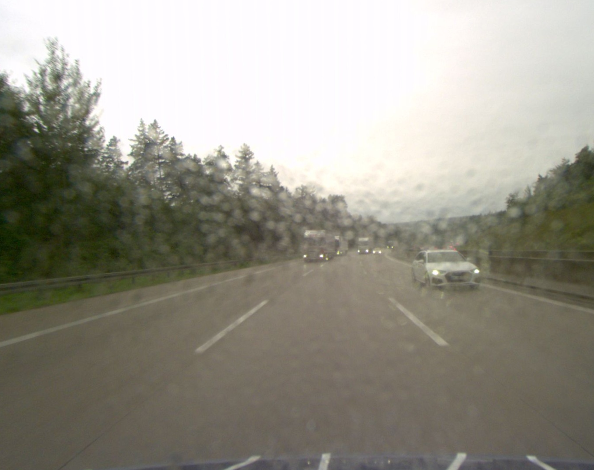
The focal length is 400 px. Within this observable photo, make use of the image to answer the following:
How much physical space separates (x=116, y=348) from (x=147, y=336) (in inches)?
39.1

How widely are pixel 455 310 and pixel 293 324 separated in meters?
4.50

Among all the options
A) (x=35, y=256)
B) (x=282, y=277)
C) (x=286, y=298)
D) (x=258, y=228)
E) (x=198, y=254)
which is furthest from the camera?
(x=258, y=228)

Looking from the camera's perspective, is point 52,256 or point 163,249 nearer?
point 52,256

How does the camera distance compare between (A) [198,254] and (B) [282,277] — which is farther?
(A) [198,254]

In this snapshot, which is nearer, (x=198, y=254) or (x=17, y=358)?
(x=17, y=358)

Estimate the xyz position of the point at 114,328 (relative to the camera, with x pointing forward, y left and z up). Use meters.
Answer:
(9.28, 4.06, -2.13)

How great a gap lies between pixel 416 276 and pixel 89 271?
17.7 meters

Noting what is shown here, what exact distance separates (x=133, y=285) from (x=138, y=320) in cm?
1054

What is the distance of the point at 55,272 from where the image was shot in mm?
18844

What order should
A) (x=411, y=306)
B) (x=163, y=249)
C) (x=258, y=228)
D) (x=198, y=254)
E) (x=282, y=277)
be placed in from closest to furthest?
(x=411, y=306) → (x=282, y=277) → (x=163, y=249) → (x=198, y=254) → (x=258, y=228)

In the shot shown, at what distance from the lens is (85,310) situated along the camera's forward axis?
12663mm

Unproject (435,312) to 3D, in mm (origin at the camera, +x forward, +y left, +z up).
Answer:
(10025, -3611, -2020)

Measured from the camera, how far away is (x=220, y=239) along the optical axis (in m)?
45.5

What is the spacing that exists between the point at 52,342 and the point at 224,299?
6.22 m

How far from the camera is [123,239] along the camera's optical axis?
30.2 meters

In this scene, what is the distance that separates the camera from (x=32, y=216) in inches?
793

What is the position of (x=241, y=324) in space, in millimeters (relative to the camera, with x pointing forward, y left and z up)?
(9152, 1221, -2052)

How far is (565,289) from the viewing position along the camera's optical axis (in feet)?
36.9

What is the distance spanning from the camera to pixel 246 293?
1577 centimetres

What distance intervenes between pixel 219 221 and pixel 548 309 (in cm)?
4092

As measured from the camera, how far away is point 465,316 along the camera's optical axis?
9.38m

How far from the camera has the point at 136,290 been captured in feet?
60.6
